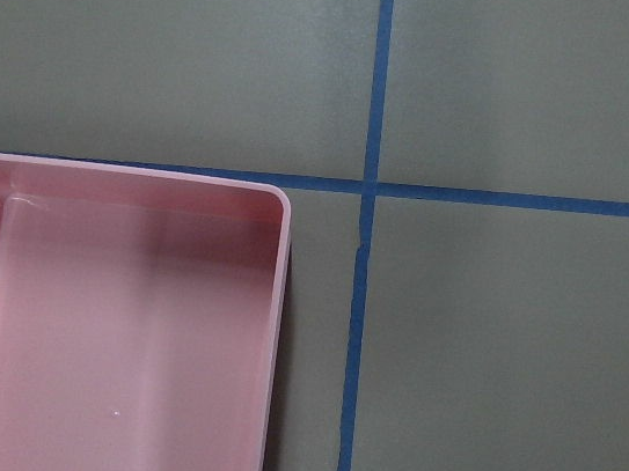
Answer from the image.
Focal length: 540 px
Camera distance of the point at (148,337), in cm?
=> ~39.8 cm
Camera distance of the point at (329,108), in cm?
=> ~41.0 cm
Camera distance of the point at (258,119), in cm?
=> ~41.2 cm
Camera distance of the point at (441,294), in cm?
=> ~39.5 cm
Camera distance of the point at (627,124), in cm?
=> ~39.9 cm
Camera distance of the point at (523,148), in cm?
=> ~40.1 cm
